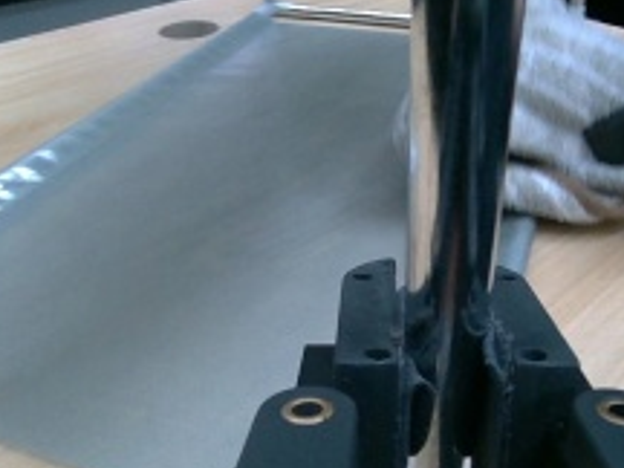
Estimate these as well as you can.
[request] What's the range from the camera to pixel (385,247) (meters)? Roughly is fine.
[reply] Approximately 0.28 m.
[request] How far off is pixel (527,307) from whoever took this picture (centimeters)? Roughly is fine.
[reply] Approximately 9 cm.
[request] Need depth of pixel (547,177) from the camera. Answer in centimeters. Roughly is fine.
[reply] Approximately 28 cm.
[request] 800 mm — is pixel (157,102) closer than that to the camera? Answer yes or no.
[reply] Yes.
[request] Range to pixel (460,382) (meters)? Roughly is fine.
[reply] Approximately 0.08 m.
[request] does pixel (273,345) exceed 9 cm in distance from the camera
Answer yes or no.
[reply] Yes.
